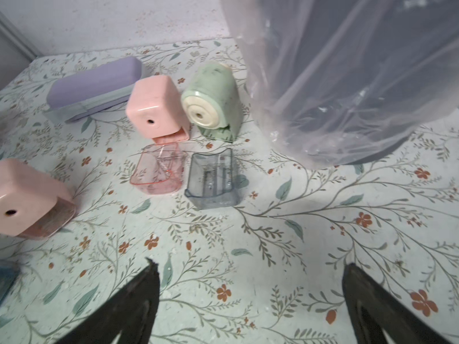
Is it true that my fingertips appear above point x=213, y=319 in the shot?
Yep
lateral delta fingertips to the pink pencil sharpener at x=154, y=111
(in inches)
Left by 5.0 inches
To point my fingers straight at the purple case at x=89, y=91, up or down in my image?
Up
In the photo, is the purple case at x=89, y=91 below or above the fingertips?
Above
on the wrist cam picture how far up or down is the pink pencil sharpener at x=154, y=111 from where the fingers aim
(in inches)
Up by 1.6 inches
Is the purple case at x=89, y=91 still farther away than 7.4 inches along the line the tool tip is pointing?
Yep
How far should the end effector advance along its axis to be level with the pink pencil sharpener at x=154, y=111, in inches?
7.2 inches
